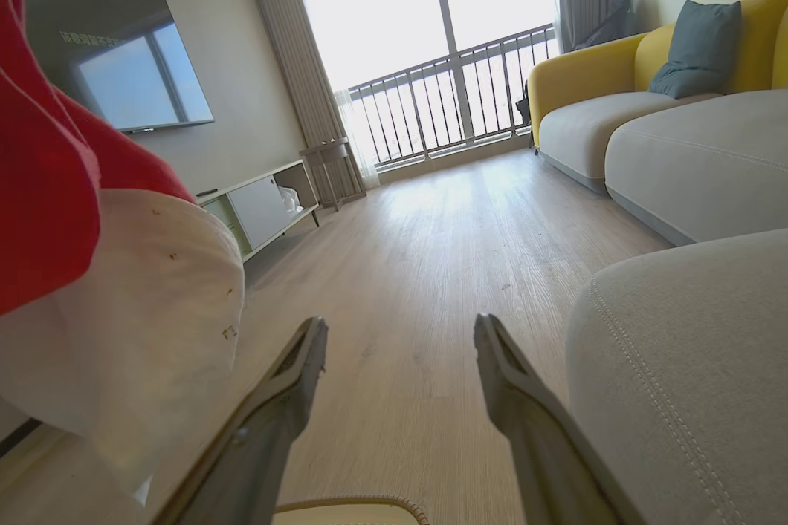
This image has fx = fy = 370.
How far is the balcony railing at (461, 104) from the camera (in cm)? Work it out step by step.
True span ~ 81.3 cm
Edge pixels: (446, 55), (473, 143)
Span in pixels = sqrt((473 - 446)**2 + (143 - 55)**2) = 92 px
Depth = focal length * true span / span in pixels = 370 * 81.3 / 92 = 327.0 cm
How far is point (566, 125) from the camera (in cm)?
186.2
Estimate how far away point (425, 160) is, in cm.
347.7
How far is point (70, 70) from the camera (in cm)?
147.0
